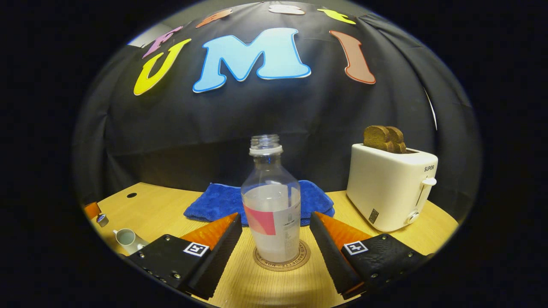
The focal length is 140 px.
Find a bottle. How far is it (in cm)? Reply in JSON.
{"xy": [271, 187], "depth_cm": 10.6}
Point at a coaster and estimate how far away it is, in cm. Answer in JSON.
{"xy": [303, 258], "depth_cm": 15.2}
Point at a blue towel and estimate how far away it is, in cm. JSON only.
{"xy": [217, 203], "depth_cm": 29.3}
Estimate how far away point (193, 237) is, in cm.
7.8
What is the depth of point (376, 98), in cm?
33.1
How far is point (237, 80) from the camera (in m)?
0.316
